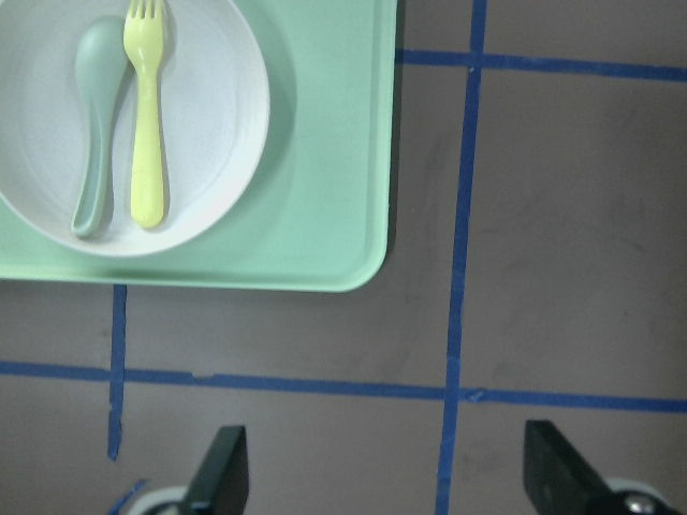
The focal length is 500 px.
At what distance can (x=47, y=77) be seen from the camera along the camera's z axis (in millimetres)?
342

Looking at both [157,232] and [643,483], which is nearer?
[157,232]

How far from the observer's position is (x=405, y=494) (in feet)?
1.204

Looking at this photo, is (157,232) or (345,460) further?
(345,460)

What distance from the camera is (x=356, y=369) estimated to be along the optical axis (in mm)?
361

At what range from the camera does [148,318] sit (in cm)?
35.8

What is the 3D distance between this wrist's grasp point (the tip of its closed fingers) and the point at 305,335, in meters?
0.203

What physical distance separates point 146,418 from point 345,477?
151 millimetres

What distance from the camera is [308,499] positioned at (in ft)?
1.202

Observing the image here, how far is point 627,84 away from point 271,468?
37.5cm

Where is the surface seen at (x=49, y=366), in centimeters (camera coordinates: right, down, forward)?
(-21.3, 7.8, 35.9)

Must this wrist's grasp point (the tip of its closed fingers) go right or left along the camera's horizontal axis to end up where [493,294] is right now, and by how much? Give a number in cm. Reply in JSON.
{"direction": "right", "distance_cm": 9.4}

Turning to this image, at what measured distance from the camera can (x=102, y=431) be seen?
14.26 inches

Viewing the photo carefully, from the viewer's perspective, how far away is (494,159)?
0.352m

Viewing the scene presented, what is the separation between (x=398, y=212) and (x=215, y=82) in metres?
0.156

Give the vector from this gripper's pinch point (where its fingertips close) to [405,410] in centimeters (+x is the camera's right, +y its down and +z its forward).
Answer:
(3.2, 5.2, 20.3)

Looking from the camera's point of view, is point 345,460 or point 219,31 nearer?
point 219,31

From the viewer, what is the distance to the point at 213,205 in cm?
33.4

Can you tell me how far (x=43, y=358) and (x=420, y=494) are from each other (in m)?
0.292

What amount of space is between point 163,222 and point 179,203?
0.017 metres

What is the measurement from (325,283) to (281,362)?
6.7 centimetres

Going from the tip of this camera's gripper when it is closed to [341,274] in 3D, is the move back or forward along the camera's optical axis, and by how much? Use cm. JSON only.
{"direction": "forward", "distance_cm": 19.3}

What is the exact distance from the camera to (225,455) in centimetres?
12.8

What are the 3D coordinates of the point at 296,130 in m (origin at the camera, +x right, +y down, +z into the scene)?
(-0.034, -0.091, 0.350)

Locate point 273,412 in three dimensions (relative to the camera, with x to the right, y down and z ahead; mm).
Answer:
(-52, 112, 362)
